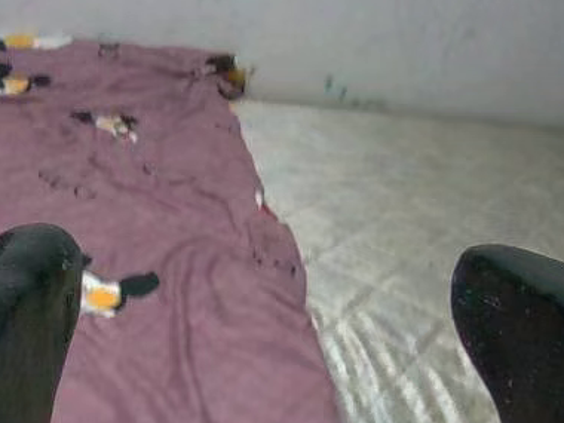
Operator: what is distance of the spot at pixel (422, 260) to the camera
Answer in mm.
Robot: 876
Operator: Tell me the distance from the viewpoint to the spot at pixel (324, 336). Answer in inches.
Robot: 27.1
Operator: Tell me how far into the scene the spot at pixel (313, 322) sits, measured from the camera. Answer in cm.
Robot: 70.7
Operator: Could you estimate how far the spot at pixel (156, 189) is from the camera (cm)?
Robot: 87.3
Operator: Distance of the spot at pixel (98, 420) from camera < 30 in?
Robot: yes
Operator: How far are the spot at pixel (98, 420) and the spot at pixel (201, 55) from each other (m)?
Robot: 0.963
